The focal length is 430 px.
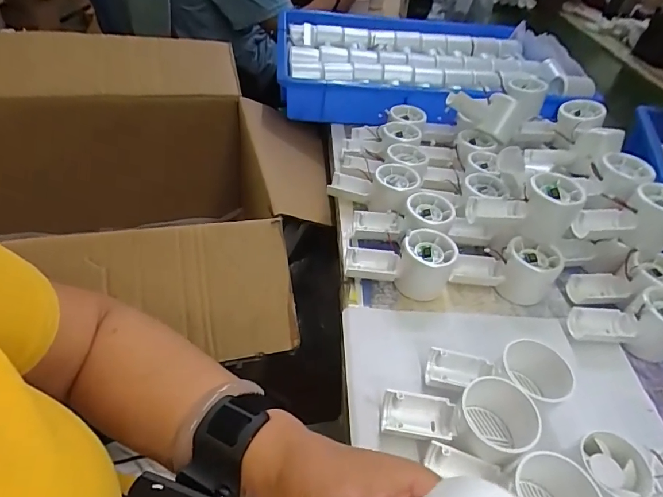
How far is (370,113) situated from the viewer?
0.72 meters

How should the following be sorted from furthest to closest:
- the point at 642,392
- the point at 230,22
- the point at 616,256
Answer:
the point at 230,22, the point at 616,256, the point at 642,392

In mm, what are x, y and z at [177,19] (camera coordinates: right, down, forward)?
(-369, -548, 1016)

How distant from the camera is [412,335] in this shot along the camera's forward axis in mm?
432

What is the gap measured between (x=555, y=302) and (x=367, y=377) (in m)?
0.25

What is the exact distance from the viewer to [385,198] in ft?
1.74

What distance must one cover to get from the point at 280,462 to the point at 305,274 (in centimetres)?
75.9

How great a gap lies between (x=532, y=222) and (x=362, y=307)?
0.21 meters

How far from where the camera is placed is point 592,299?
465 millimetres

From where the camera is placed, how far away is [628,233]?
47.0 cm

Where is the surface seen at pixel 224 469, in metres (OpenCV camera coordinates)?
(-0.060, 0.124, 0.239)

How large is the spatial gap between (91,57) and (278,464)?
2.586 feet

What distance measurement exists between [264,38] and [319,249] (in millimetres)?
595

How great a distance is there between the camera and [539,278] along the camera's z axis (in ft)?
1.51

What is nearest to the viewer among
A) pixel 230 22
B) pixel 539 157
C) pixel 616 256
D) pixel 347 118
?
pixel 616 256

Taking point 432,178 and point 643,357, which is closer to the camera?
point 643,357

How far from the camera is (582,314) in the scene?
0.45 m

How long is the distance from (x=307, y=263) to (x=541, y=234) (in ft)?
2.05

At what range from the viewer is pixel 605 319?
1.477 feet

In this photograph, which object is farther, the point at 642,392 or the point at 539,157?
the point at 539,157

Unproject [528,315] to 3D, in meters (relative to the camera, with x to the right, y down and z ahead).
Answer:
(0.216, 0.074, 0.466)

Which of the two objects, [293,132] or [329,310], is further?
[329,310]

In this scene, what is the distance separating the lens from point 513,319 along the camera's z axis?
46.0 cm
